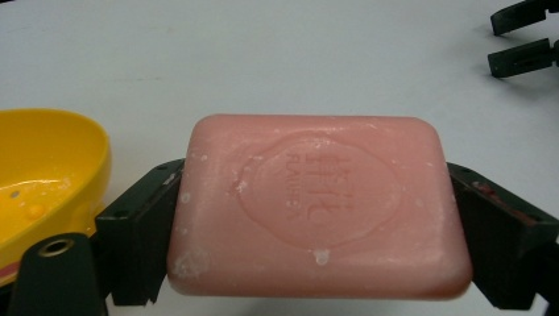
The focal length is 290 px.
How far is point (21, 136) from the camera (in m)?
0.13
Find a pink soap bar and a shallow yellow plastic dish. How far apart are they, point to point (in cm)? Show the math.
Pink soap bar: pixel (317, 216), depth ≈ 7.1 cm
Shallow yellow plastic dish: pixel (54, 148), depth ≈ 14.0 cm
Gap in the image plane ≈ 12.1 cm
Depth gap = 14.0 - 7.1 = 6.9 cm
Distance = sqrt(gap in the image plane^2 + depth gap^2) = sqrt(12.1^2 + 6.9^2) = 13.9 cm
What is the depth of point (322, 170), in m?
0.08
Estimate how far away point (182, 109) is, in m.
0.21
